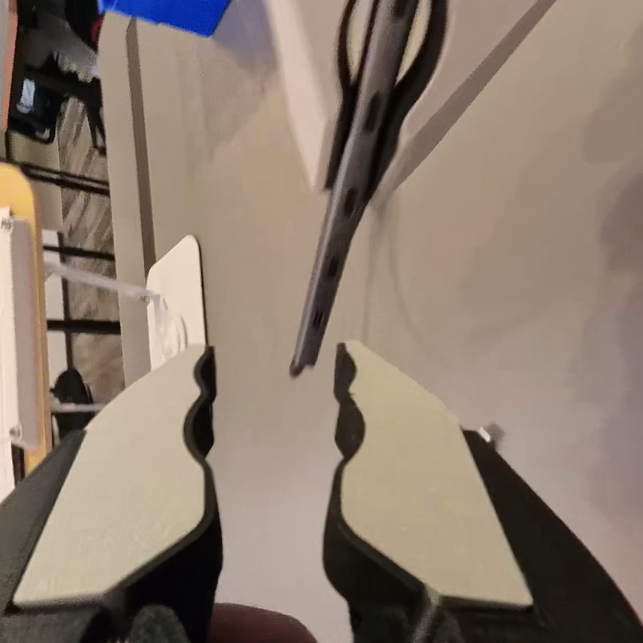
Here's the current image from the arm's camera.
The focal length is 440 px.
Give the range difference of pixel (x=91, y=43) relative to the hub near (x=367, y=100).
244.2 centimetres
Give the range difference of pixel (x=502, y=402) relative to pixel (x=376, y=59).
11.4 centimetres
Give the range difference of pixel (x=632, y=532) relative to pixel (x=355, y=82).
6.5 centimetres
